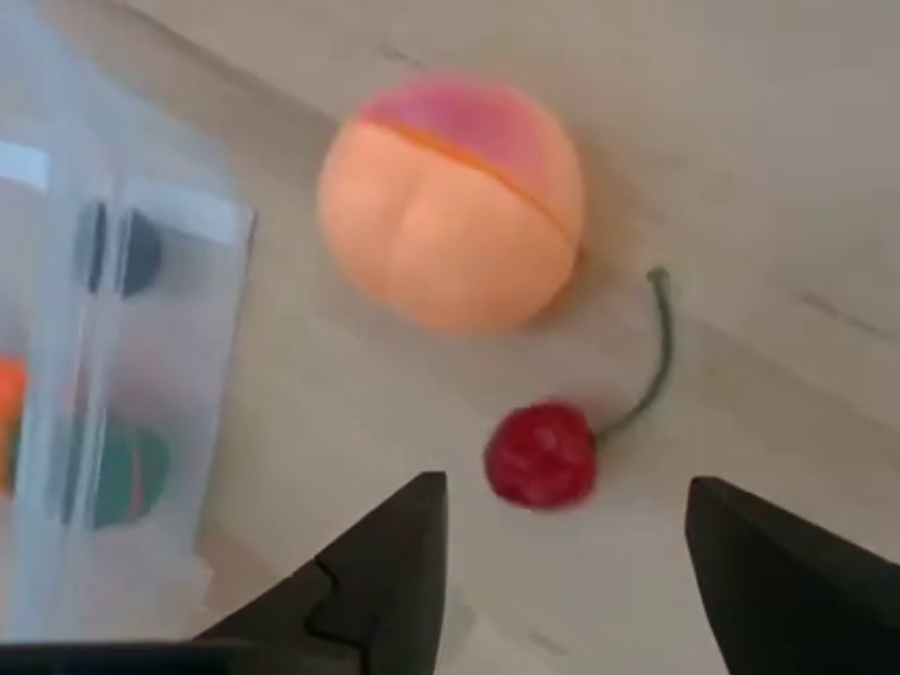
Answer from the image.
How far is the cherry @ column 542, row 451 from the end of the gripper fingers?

About 41mm.

